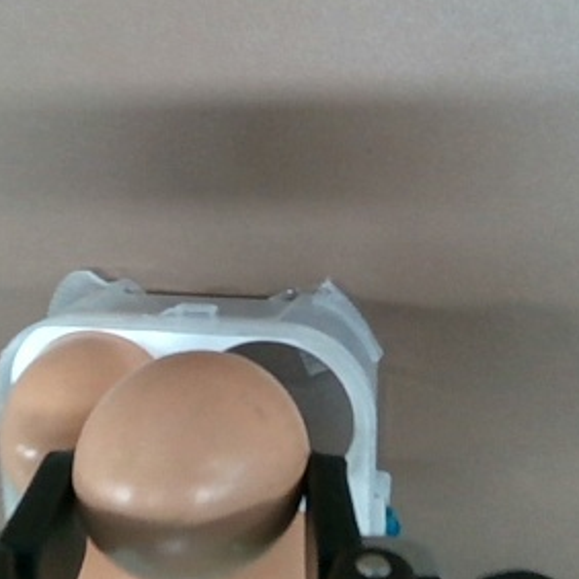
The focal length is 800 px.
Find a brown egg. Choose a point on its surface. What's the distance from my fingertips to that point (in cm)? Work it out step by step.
Where the fingertips would meet: at (199, 499), depth ≈ 16.4 cm
Brown egg: at (189, 465), depth ≈ 13.7 cm
Forward = object depth - fingertip depth = 13.7 - 16.4 = -2.7 cm
Right of the fingertips ≈ 0.0 cm
Down from the fingertips ≈ -1.6 cm
Straight-line distance = √(forward² + right² + down²) = √((-2.7)² + 0.0² + (-1.6)²) = 3.1 cm
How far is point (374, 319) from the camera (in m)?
0.22
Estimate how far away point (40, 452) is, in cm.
18.4
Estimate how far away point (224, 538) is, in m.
0.14
